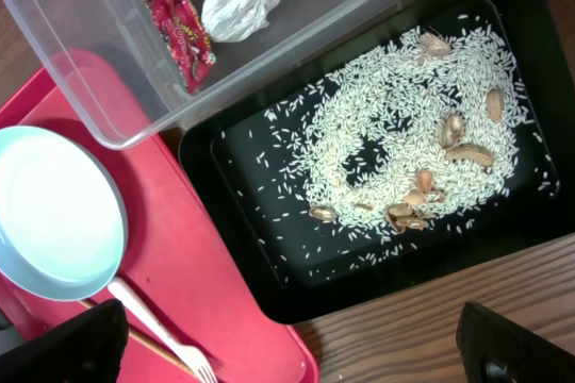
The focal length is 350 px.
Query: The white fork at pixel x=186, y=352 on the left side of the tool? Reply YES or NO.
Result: YES
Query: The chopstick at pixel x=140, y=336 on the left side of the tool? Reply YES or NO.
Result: YES
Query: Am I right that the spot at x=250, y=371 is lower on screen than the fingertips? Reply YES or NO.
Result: YES
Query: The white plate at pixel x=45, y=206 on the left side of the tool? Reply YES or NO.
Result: YES
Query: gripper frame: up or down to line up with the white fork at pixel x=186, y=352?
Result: down
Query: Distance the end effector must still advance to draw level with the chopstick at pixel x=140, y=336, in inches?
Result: 7.9
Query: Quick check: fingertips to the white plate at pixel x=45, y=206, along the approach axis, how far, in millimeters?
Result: 246
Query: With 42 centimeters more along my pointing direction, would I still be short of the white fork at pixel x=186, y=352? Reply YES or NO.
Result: NO
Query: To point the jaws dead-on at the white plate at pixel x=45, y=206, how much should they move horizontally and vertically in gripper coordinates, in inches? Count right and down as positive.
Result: (-10.3, 3.7)
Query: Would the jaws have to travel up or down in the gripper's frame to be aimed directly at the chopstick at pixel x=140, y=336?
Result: down
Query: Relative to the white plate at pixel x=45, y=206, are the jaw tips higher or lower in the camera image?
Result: lower
